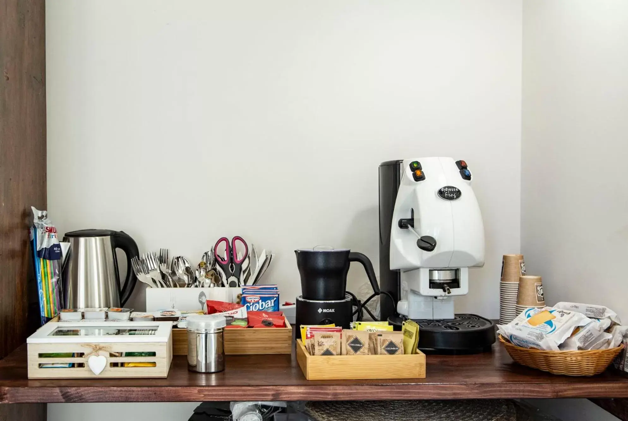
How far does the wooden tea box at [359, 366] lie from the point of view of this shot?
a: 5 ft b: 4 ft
a: 5 ft
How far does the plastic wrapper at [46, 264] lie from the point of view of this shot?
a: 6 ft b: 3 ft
a: 6 ft
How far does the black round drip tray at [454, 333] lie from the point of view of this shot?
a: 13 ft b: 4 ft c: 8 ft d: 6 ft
d: 6 ft
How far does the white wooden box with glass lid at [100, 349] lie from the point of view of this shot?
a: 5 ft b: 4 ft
a: 5 ft
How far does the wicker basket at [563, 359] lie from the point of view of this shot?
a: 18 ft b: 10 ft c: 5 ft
c: 5 ft
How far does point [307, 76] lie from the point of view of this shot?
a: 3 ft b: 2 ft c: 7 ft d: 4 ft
c: 7 ft
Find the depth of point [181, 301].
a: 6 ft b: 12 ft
a: 6 ft
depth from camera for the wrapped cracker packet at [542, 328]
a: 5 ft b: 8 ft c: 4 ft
a: 5 ft
